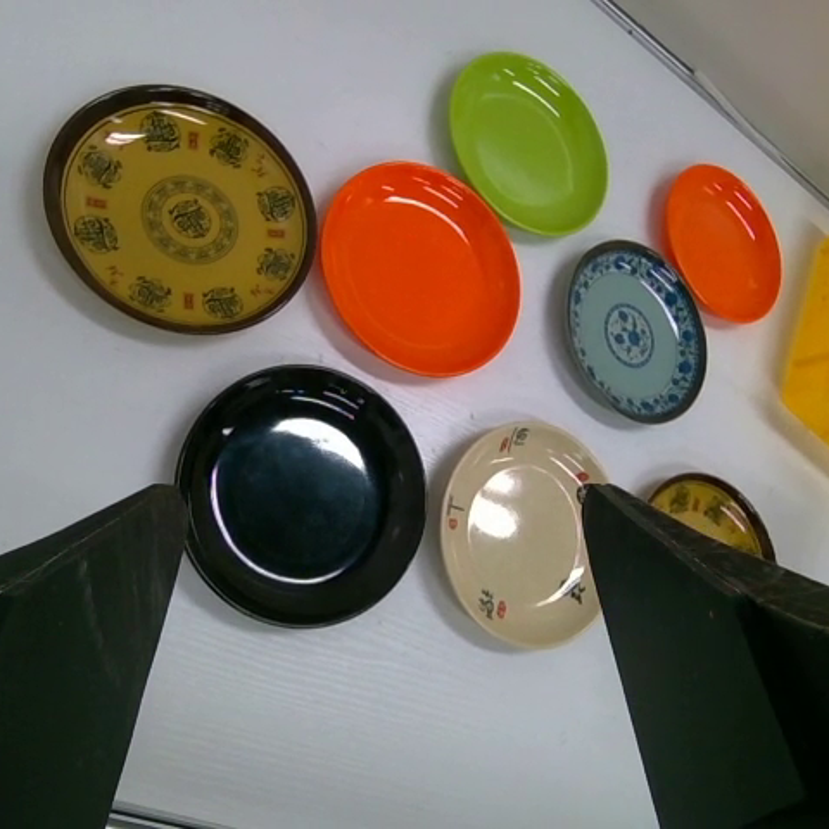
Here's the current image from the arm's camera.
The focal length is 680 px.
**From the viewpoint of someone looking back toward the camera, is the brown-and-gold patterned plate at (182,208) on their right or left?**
right

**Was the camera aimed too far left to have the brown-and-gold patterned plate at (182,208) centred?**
no

